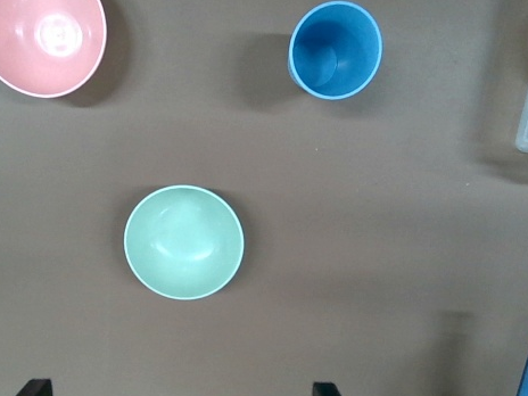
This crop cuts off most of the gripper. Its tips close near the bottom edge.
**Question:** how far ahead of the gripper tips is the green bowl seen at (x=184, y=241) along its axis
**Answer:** Approx. 15.0 inches

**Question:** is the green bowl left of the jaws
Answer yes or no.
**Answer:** Yes

